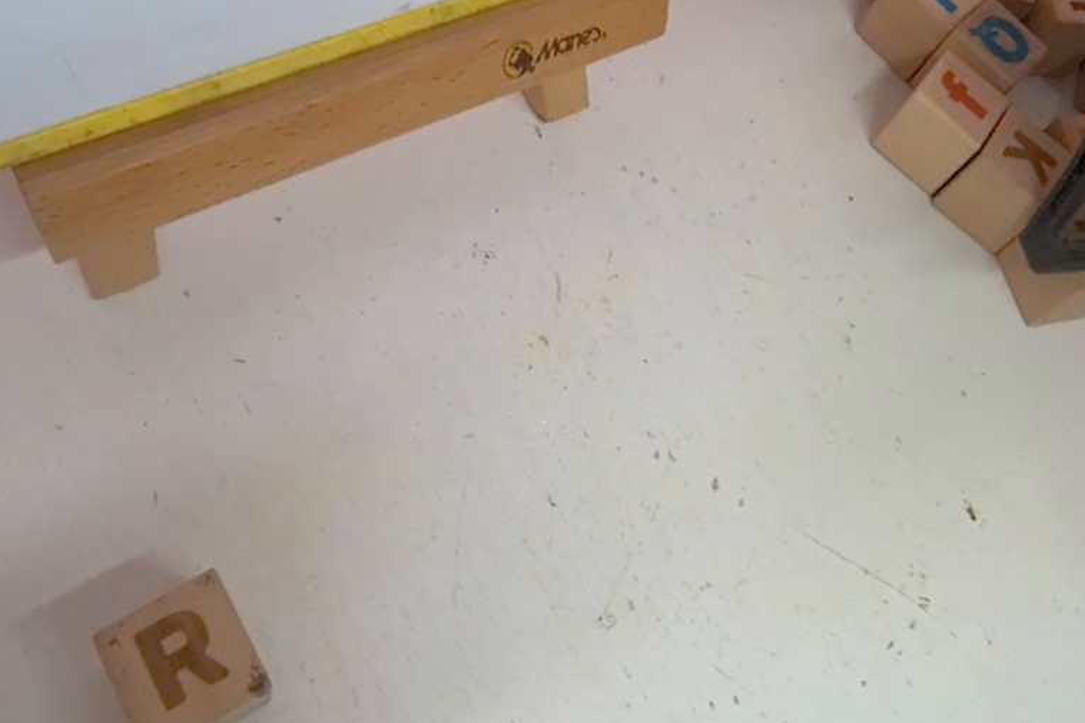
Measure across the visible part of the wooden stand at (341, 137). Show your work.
True span: about 18.6 cm
Edges: (43, 237), (665, 30)
Apparent span = sqrt((665 - 43)^2 + (237 - 30)^2) = 656 px
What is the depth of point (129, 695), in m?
0.212
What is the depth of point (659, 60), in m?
0.356
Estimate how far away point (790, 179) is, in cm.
35.0
